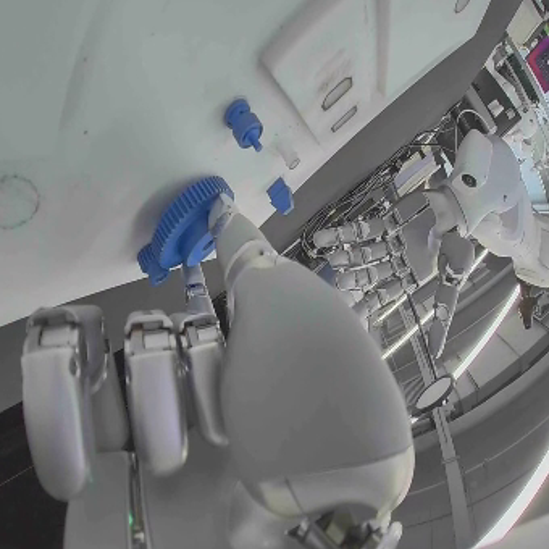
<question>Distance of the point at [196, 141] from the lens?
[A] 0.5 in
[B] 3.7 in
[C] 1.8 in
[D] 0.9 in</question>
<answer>[B] 3.7 in</answer>
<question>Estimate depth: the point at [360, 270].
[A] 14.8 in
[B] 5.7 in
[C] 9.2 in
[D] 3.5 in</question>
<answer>[C] 9.2 in</answer>
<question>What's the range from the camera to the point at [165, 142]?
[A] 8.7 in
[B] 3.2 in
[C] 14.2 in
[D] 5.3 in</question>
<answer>[B] 3.2 in</answer>
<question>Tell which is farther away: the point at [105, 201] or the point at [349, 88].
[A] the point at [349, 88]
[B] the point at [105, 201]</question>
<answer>[A] the point at [349, 88]</answer>
